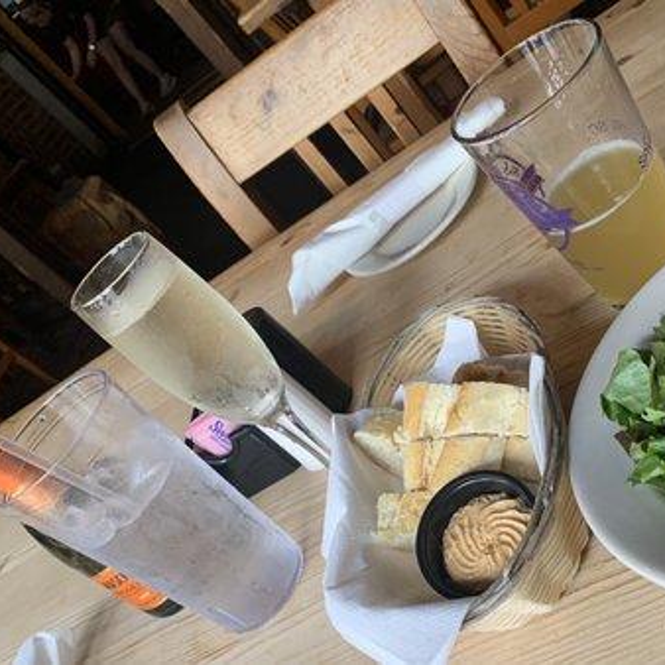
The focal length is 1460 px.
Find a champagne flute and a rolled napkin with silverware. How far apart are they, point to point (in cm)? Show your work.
Champagne flute: pixel (197, 345), depth: about 78.7 cm
Rolled napkin with silverware: pixel (380, 213), depth: about 95.6 cm
Gap in the image plane: about 12.1 cm
Depth gap = 95.6 - 78.7 = 16.9 cm
Straight-line distance = sqrt(gap in the image plane^2 + depth gap^2) = sqrt(12.1^2 + 16.9^2) = 20.8 cm
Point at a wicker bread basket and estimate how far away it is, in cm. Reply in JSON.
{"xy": [553, 490], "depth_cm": 67.2}
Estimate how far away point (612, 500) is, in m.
0.652
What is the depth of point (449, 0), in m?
1.010
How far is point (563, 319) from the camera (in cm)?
82.3
